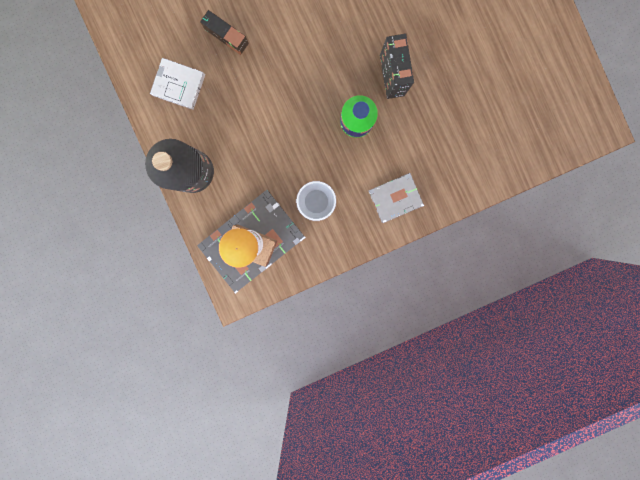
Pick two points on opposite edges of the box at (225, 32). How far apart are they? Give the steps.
Actual size ~ 9.8 cm
Opposite edges: (203, 17), (245, 47)
Size in pixels = sqrt((245 - 203)**2 + (47 - 17)**2) = 52 px
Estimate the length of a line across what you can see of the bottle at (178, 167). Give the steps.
Actual size ~ 8.1 cm
Opposite edges: (168, 188), (189, 146)
Size in pixels = sqrt((189 - 168)**2 + (188 - 146)**2) = 47 px
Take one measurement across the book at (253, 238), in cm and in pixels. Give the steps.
Actual size ~ 17.8 cm
Opposite edges: (216, 269), (285, 213)
Size in pixels = sqrt((285 - 216)**2 + (269 - 213)**2) = 89 px
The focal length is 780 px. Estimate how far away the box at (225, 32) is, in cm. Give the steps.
Depth = focal length * actual size / size in pixels = 780 * 9.8 / 52 = 147.0 cm
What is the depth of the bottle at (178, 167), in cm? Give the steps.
Depth = focal length * actual size / size in pixels = 780 * 8.1 / 47 = 134.4 cm
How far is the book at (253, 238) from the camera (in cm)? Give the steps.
Depth = focal length * actual size / size in pixels = 780 * 17.8 / 89 = 156.0 cm
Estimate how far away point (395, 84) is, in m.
1.419
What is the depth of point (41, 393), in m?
2.239
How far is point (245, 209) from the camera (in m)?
1.566
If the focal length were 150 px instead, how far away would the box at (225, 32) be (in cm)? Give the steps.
Depth = focal length * actual size / size in pixels = 150 * 9.8 / 52 = 28.3 cm
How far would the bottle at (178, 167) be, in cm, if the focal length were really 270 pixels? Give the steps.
Depth = focal length * actual size / size in pixels = 270 * 8.1 / 47 = 46.5 cm
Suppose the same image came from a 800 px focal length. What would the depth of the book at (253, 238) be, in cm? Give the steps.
Depth = focal length * actual size / size in pixels = 800 * 17.8 / 89 = 160.0 cm
